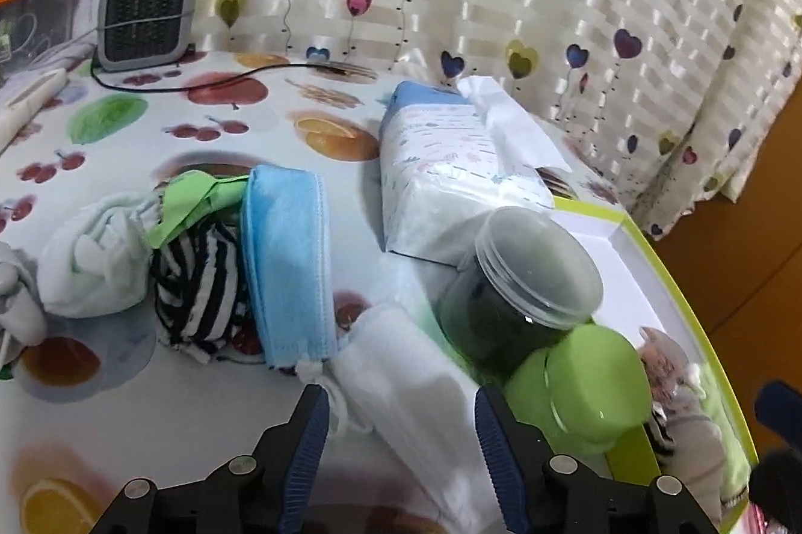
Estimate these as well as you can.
If someone dragged the blue face mask to the small heater, would that drag bring the object closer to the camera or farther from it?
(A) farther
(B) closer

A

in the image, relative to the small heater, is the white towel @ x=392, y=373 left or right?
(A) right
(B) left

A

With the small heater as the fixed target, is the white towel @ x=392, y=373 moved down or up in the image?
(A) up
(B) down

A

On the screen, to get to the small heater, which vertical direction does the blue face mask need to take?
(A) up
(B) down

A

If the robot picked up the small heater and carried it to the white towel @ x=392, y=373, would that object end up farther from the camera or closer to it than where it started?
(A) farther
(B) closer

B

Is the blue face mask too wide to go between the gripper's fingers at their full opening of 20 mm?
(A) No
(B) Yes

B

